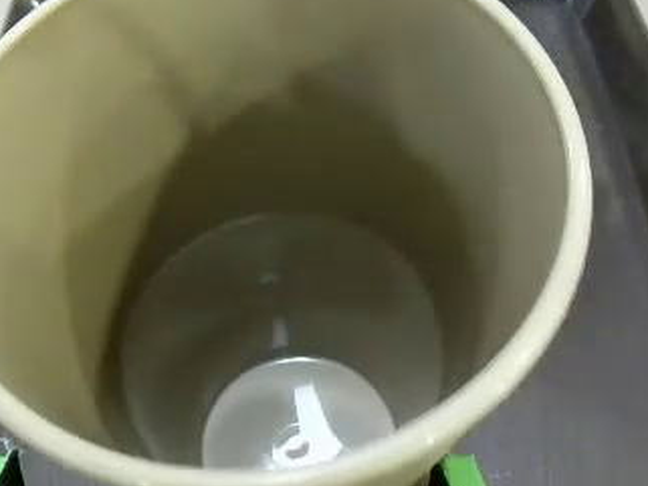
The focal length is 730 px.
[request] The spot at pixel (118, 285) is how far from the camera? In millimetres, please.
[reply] Roughly 150 mm from the viewpoint.
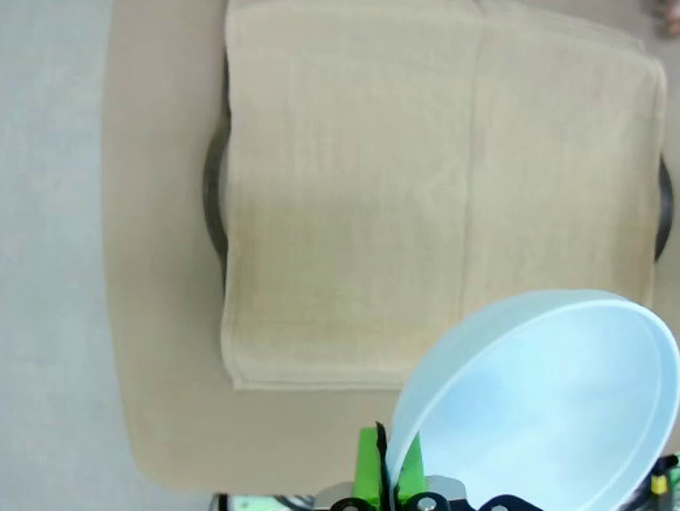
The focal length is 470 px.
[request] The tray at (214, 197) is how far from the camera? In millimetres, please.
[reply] Roughly 372 mm from the viewpoint.
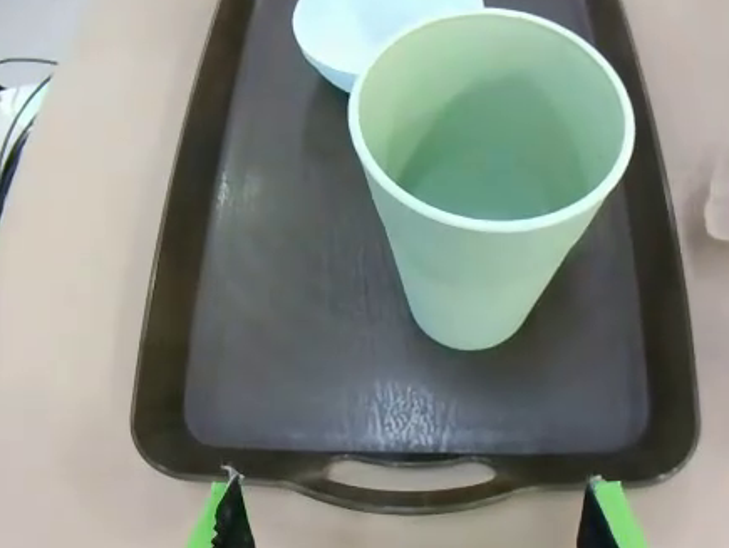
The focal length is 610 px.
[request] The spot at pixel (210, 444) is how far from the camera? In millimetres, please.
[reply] Roughly 306 mm from the viewpoint.
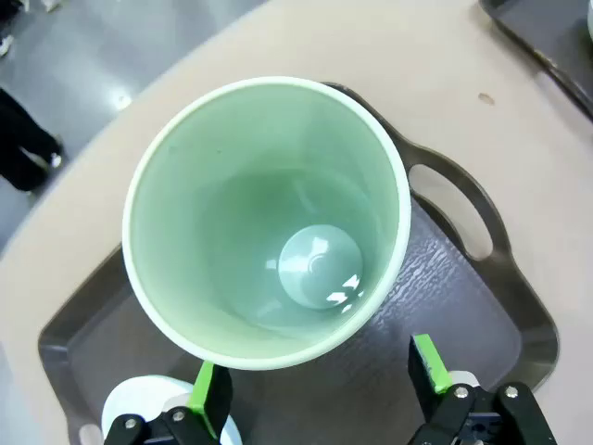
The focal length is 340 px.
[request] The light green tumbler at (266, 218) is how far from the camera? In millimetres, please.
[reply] Roughly 168 mm from the viewpoint.
